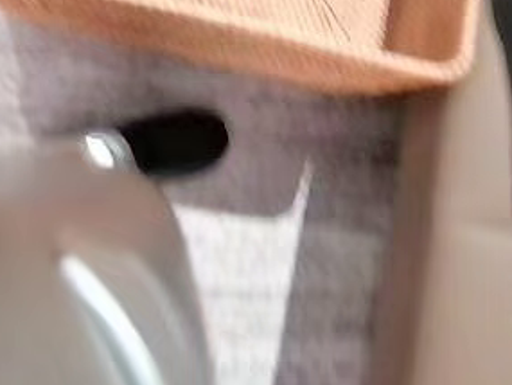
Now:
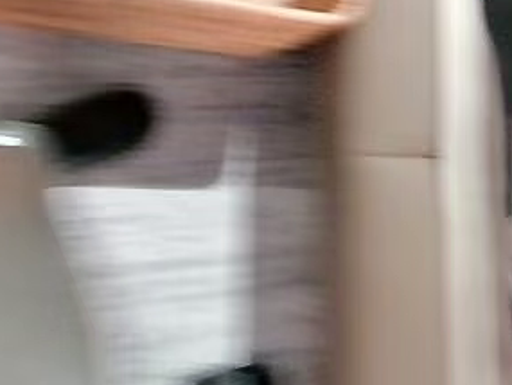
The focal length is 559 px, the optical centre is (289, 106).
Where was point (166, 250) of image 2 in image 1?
[223, 278]
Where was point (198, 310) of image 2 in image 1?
[247, 344]
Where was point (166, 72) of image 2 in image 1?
[246, 100]
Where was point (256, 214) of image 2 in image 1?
[315, 254]
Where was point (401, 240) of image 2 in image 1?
[480, 307]
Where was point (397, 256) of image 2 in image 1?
[474, 324]
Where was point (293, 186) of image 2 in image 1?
[357, 229]
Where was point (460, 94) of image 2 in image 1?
out of view
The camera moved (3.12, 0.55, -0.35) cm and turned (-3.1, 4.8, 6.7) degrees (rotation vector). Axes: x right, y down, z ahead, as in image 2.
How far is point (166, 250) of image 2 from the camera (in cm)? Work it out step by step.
Match in image 1: (223, 278)
Lens distortion: small
Without the rotation = (223, 278) rotated by (3.1, -4.8, -6.7) degrees = (195, 256)
Parallax in x = 195 - 166 = 29 px
Pixels from centre = 195 - 289 = -94 px
Depth = (focal length * move right - pixels from centre * move ahead) / parallax = (559 * 3.12 - (-94) * (-0.35)) / 29 = (1744.08 - 32.9) / 29 = 1711.18 / 29 = 59.0 cm
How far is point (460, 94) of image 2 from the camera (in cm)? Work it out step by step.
Match in image 1: out of view, so can't triangulate
Depth by eye: about 42.3 cm
